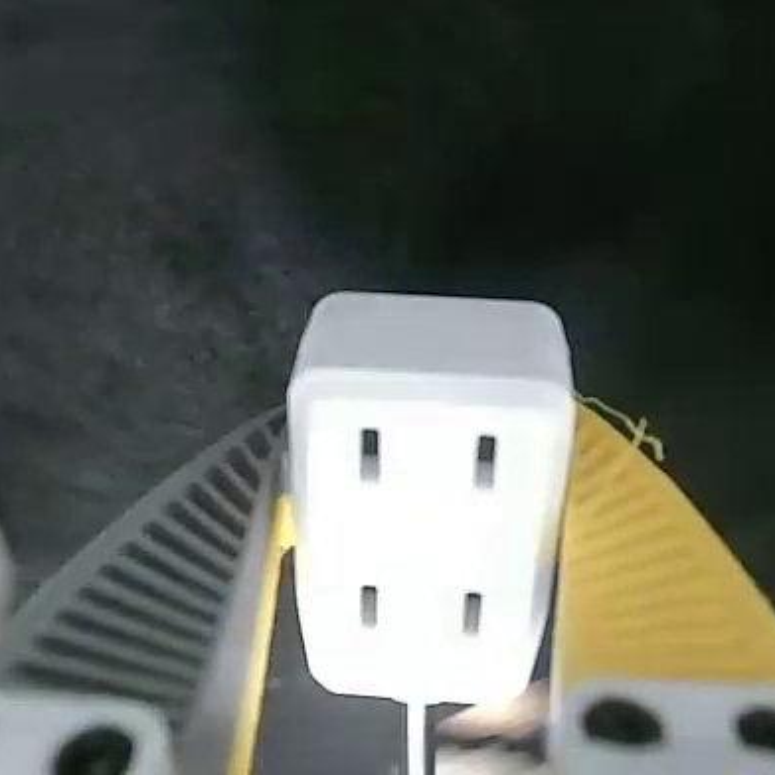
Question: Can the hand, opened 14 mm, get around the white rectangular plastic block at pixel <431, 404>?
Answer: no

Question: The white rectangular plastic block at pixel <431, 404> is how far from the camera?
Answer: 104 mm

